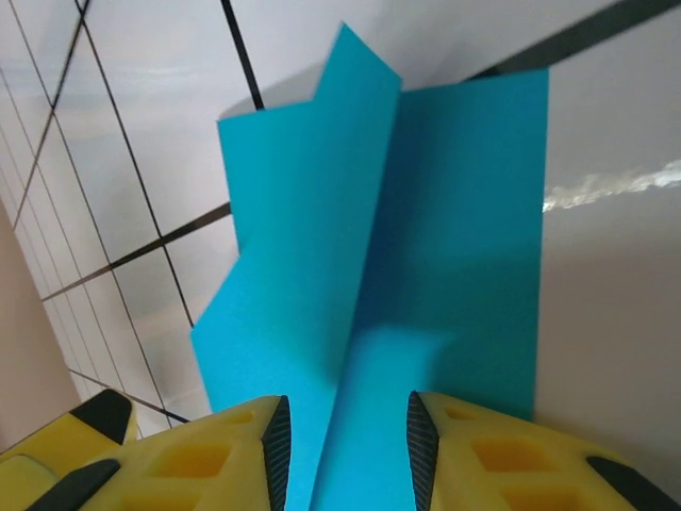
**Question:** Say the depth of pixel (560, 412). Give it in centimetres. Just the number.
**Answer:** 7.5

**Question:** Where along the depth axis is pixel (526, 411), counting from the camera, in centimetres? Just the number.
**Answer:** 8.0

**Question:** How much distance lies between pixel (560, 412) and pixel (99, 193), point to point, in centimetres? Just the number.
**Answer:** 24.4

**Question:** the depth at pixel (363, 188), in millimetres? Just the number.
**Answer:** 90

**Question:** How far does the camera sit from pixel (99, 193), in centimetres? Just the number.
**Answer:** 23.3

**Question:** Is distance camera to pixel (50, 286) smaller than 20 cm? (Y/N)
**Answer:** N.

